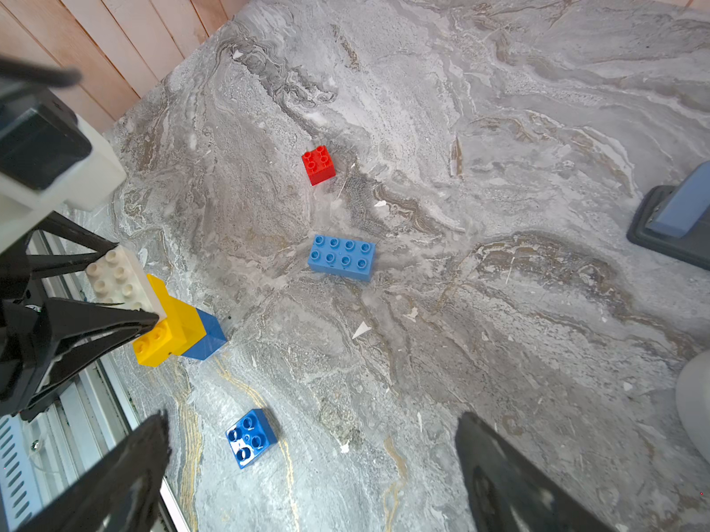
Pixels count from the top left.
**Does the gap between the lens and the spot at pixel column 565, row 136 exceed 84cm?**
No

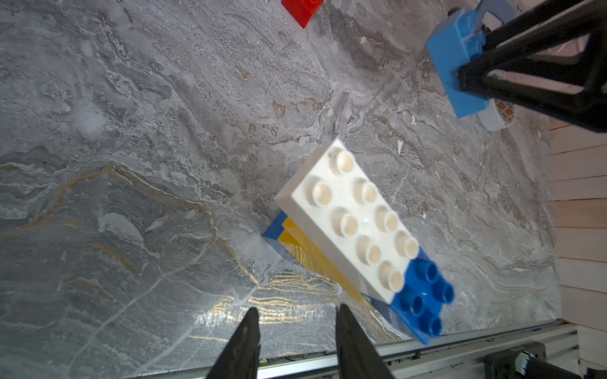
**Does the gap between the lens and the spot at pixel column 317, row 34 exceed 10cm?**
Yes

